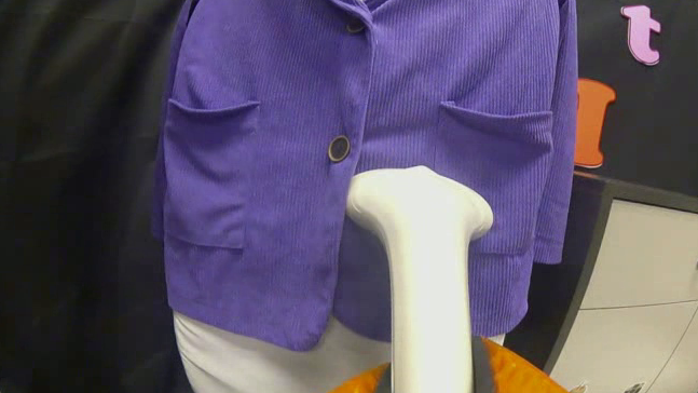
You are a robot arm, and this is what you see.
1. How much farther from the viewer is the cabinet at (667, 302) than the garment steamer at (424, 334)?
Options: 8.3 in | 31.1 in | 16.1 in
8.3 in
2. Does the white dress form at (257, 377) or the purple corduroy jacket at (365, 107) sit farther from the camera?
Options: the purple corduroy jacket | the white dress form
the white dress form
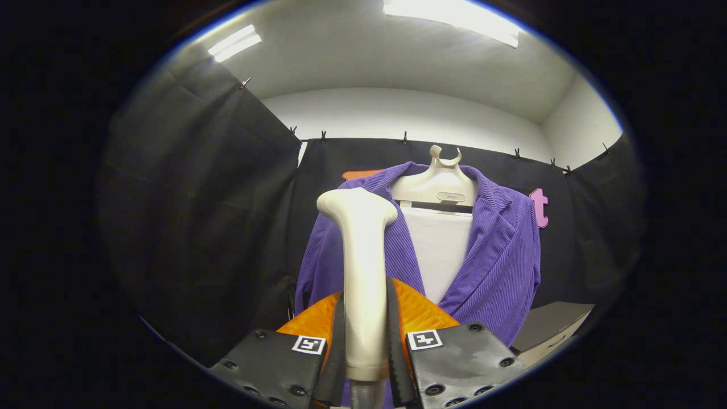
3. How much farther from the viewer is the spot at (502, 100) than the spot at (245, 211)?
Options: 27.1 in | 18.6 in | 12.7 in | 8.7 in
27.1 in
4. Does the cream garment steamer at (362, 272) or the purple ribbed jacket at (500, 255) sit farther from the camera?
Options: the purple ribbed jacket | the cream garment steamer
the purple ribbed jacket
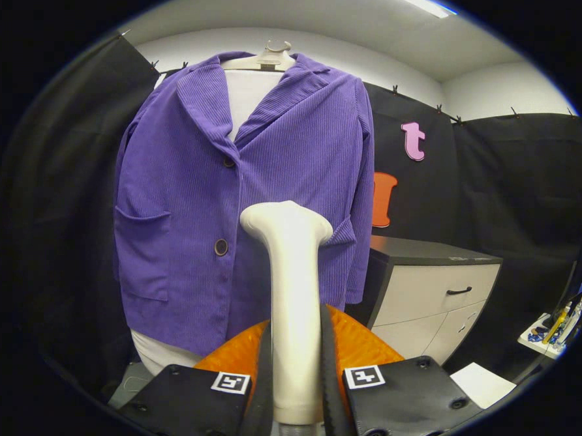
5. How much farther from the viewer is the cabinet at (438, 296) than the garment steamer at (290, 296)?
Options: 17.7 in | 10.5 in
10.5 in
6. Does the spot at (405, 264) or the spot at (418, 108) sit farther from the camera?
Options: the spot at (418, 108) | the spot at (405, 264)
the spot at (418, 108)
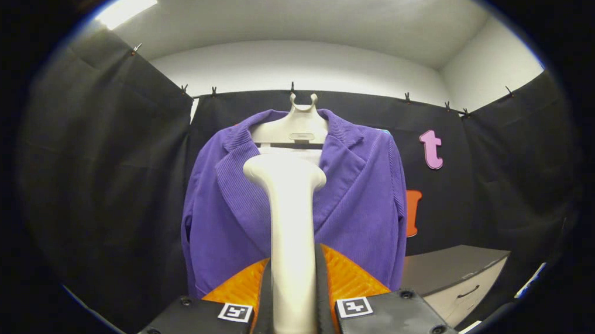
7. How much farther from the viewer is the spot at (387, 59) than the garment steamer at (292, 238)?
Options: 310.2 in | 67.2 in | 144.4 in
67.2 in
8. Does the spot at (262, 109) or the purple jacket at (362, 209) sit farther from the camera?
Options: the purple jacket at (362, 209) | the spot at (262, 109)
the spot at (262, 109)
